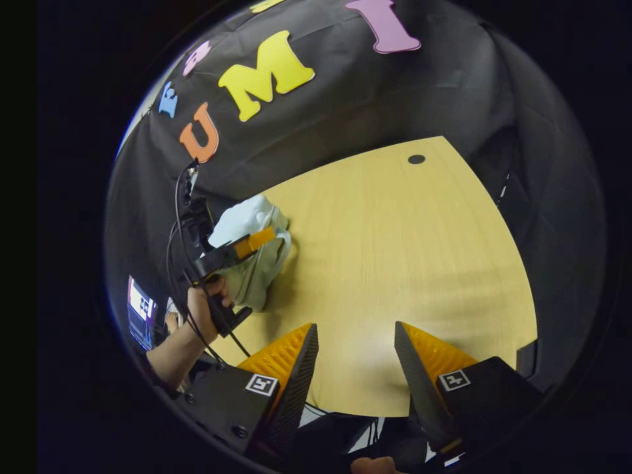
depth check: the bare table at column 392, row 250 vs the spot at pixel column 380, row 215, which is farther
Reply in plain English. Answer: Probably the spot at pixel column 380, row 215.
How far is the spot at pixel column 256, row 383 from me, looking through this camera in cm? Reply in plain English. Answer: It's roughly 7.3 cm from the lens.
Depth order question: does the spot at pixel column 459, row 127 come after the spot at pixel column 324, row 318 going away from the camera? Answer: yes
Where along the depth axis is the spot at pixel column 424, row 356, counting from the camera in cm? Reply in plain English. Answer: The spot at pixel column 424, row 356 sits about 8.9 cm away.
